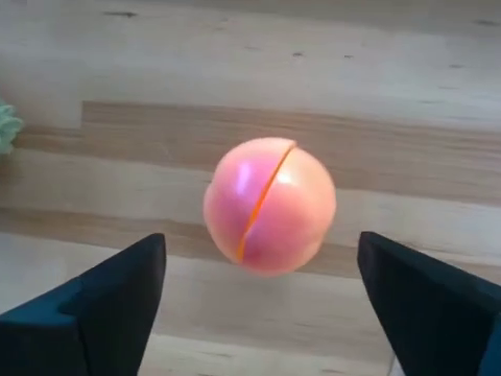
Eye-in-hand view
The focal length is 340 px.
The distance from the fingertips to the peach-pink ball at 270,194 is 0.8 inches.
